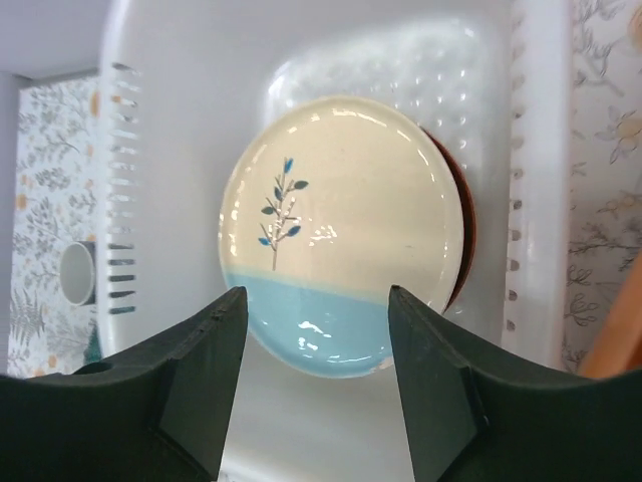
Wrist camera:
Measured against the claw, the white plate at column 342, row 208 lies right.
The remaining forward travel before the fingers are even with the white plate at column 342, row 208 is 11.9 centimeters.
